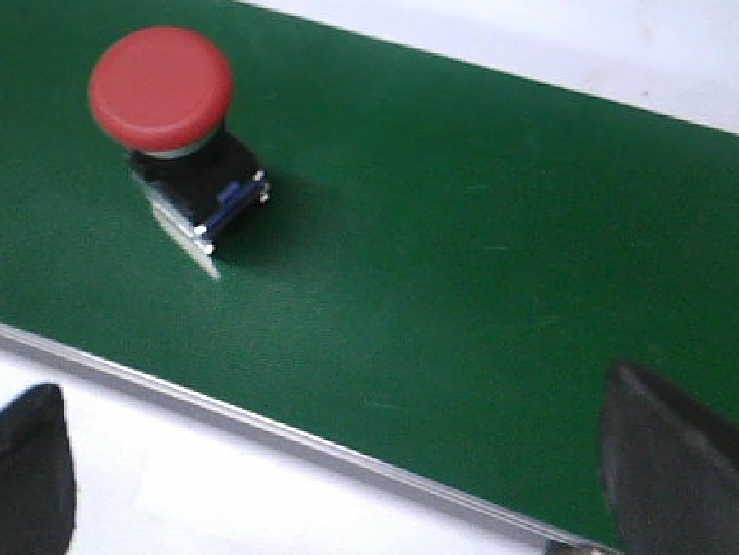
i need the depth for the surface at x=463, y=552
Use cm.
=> around 30.5 centimeters
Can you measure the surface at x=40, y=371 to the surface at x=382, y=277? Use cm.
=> around 15.0 centimeters
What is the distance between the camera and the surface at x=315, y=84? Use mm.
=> around 293 millimeters
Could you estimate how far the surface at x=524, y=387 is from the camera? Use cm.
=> around 25.7 centimeters
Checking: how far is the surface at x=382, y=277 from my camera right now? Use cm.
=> around 26.8 centimeters
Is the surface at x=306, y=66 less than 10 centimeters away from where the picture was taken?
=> no
